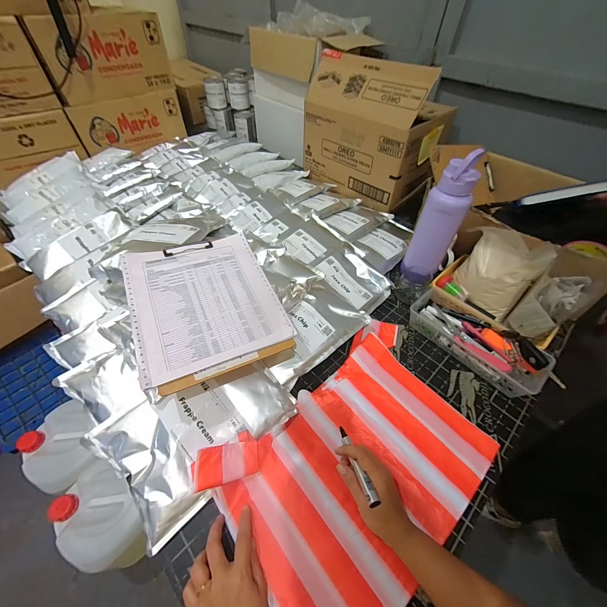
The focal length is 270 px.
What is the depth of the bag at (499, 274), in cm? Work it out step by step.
Opposite edges: (551, 245), (496, 320)
True size ≈ 21.9 cm
Apparent size = √((551 - 496)² + (320 - 245)²) = 93 px
Depth = focal length × true size / apparent size = 270 × 21.9 / 93 = 63.6 cm
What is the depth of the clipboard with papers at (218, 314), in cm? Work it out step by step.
Opposite edges: (134, 350), (291, 322)
True size ≈ 29.1 cm
Apparent size = √((291 - 134)² + (350 - 322)²) = 159 px
Depth = focal length × true size / apparent size = 270 × 29.1 / 159 = 49.4 cm
